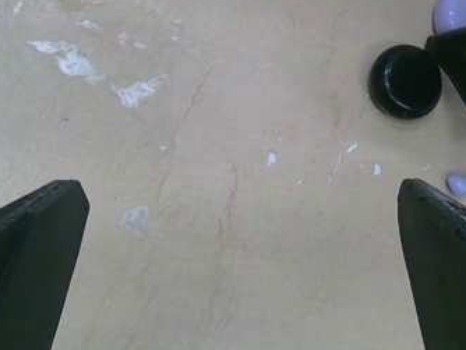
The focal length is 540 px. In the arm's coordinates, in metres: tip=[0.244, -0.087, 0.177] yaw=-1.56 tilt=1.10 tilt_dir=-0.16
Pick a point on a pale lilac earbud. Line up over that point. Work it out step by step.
Pale lilac earbud: at (465, 179)
Spot straight below the gripper: (153, 212)
Gap right in the picture ≈ 0.201 m
Gap up in the picture ≈ 0.023 m
Picture right, in the arm's axes = (cos(yaw), sin(yaw)) = (cos(-1.56), sin(-1.56)) = (0.011, -1.000)
Picture up, in the arm's axes = (-sin(yaw), cos(yaw)) = (1.000, 0.011)
Move = gap right · picture right + gap up · picture up = 0.201 · (0.011, -1.000) + 0.023 · (1.000, 0.011) = (0.025, -0.201) m
New position = tip + move = (0.244, -0.087) + (0.025, -0.201) = (0.269, -0.288) m
Length of the move = √(0.025² + (-0.201)²) = 0.203 m
Lined up to begin with (within 0.02 m)? 0.203 ≥ 0.02, so no
